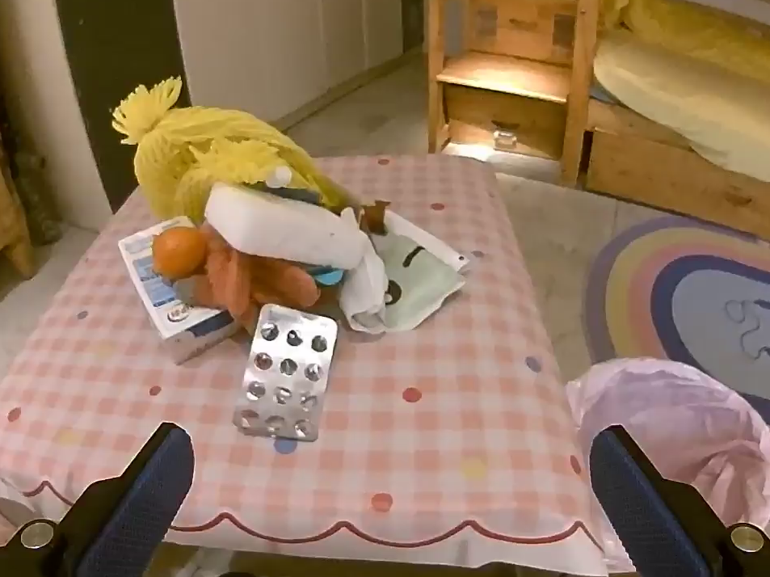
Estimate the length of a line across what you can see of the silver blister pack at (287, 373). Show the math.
Real span ≈ 5.7 cm
Opposite edges: (245, 366), (326, 381)
Span in pixels = sqrt((326 - 245)^2 + (381 - 366)^2) = 82 px
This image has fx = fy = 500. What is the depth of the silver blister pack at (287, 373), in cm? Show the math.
Distance = focal length * real span / span in pixels = 500 * 5.7 / 82 = 34.8 cm
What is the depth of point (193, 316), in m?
0.339
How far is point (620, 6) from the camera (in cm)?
162.7
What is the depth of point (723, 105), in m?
1.089
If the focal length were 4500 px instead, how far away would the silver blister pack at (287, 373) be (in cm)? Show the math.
Distance = focal length * real span / span in pixels = 4500 * 5.7 / 82 = 312.8 cm
